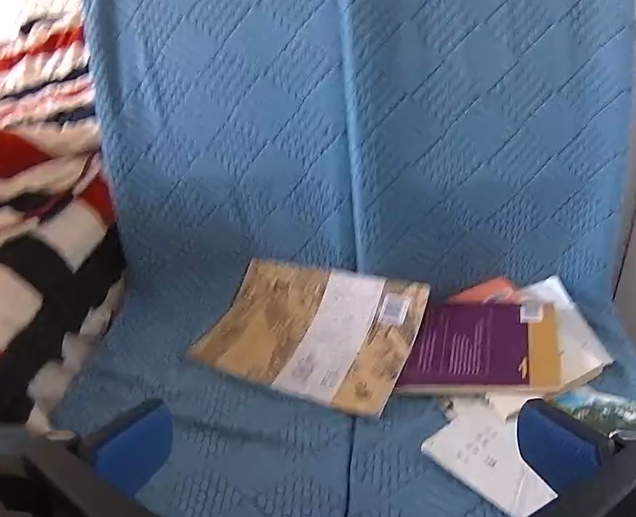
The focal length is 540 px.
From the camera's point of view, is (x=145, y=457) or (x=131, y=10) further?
(x=131, y=10)

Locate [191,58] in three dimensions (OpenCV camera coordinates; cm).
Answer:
(-15.3, -24.1, 60.8)

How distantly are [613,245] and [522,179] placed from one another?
0.152 meters

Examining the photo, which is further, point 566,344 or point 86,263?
point 86,263

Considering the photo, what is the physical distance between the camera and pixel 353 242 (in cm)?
66.8

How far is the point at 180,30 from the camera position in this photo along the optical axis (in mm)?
600

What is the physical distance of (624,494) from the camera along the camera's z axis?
0.065m

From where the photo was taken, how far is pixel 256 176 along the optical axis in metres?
0.656

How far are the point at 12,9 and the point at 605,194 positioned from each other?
1.896 metres

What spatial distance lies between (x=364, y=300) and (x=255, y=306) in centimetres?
15.3

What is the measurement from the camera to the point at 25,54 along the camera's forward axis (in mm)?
1333

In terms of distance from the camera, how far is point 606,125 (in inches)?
21.40

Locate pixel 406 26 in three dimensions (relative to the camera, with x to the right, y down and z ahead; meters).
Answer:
(0.090, -0.247, 0.532)

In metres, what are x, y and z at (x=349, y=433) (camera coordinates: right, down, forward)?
(0.035, 0.199, 0.592)

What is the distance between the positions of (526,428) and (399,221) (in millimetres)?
509

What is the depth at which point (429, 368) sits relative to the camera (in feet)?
1.979

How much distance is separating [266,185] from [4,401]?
1.358ft

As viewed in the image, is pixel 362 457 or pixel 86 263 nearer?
pixel 362 457

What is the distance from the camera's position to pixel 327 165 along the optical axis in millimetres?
633

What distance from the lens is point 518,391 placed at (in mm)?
550

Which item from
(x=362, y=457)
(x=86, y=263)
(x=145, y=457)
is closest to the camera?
(x=145, y=457)

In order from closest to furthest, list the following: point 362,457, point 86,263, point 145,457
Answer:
point 145,457
point 362,457
point 86,263

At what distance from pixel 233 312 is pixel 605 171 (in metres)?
0.511
